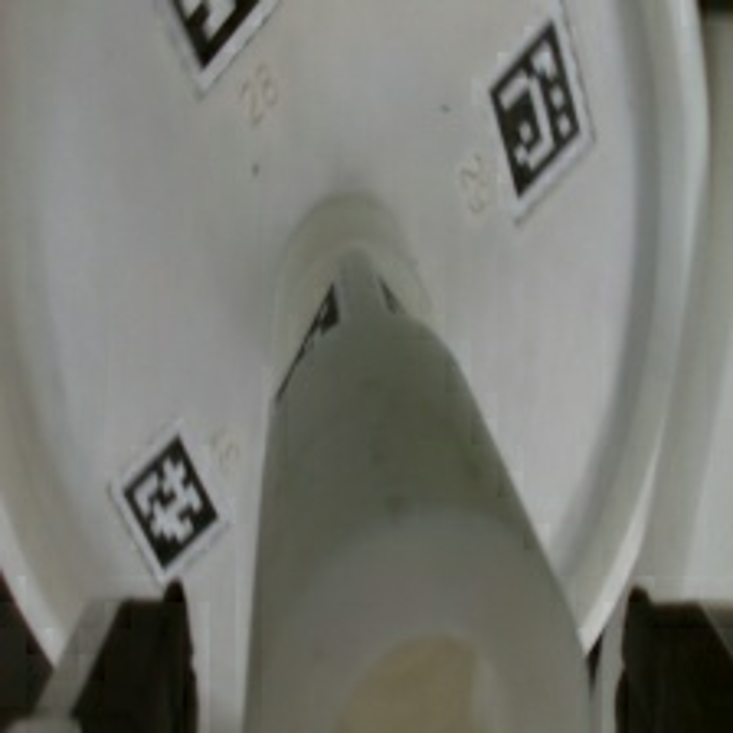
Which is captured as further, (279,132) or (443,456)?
(279,132)

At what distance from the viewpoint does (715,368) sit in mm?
143

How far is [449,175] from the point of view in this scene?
145 mm

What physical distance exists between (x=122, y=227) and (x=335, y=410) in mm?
92

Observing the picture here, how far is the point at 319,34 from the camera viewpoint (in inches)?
5.25

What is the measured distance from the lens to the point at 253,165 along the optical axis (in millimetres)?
138

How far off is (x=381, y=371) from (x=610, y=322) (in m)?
0.114

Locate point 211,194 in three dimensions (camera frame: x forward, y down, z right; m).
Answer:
(0.138, -0.025, -0.043)

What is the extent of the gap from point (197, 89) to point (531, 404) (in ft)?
0.364

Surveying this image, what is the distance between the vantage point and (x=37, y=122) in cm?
12.8

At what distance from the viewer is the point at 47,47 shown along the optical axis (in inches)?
4.92

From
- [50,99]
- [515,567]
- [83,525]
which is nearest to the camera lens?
[515,567]

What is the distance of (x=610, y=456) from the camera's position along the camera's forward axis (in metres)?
0.169

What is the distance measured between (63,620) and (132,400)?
0.130 ft

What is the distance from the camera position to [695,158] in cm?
14.1

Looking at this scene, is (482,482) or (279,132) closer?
(482,482)

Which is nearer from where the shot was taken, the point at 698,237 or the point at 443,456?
the point at 443,456

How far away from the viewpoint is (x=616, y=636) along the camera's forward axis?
0.611 ft

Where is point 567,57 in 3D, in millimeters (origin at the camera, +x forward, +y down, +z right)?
(142, -47, 54)

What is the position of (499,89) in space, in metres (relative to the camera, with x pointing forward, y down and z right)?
(0.142, -0.042, 0.035)

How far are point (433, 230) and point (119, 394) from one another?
0.305 feet

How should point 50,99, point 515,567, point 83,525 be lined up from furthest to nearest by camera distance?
point 83,525
point 50,99
point 515,567
